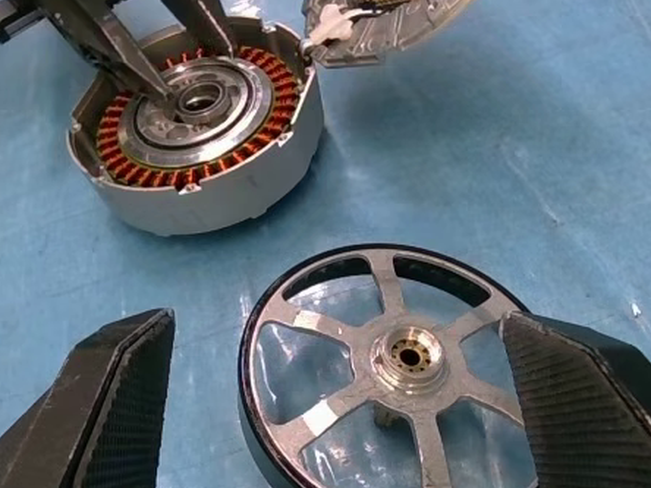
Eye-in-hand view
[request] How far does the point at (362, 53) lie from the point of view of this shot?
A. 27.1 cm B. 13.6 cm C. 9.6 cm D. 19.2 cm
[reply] D
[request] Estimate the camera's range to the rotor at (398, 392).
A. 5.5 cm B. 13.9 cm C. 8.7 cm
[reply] B
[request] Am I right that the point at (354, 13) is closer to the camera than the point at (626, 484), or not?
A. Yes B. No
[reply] B
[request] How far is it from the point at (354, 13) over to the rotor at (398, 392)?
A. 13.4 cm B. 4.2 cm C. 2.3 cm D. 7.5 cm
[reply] A
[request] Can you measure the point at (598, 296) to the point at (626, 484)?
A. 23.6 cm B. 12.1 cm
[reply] B
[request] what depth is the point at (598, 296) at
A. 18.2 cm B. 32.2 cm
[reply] A
